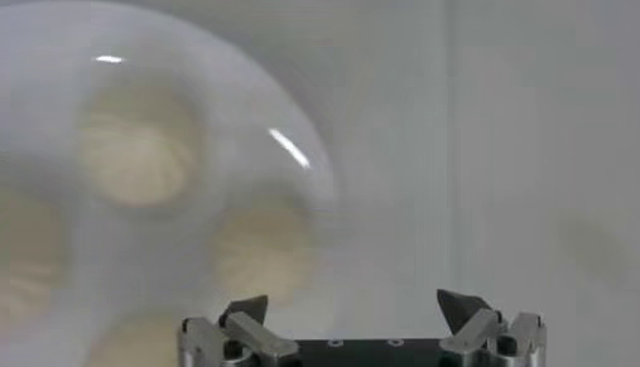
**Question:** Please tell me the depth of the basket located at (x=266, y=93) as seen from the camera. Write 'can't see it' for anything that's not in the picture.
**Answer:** can't see it

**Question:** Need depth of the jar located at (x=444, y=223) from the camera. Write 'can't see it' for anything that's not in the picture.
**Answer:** can't see it

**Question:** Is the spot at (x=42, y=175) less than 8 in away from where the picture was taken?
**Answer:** no

